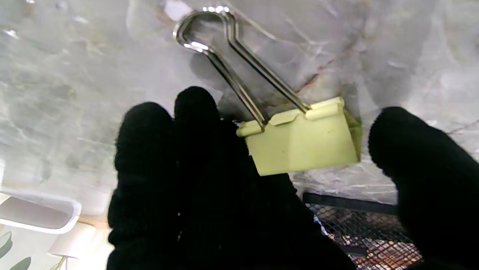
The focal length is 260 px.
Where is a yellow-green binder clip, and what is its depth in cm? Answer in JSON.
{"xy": [308, 139], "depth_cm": 10.1}
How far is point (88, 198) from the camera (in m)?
0.355
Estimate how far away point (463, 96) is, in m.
0.094
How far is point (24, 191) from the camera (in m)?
0.372
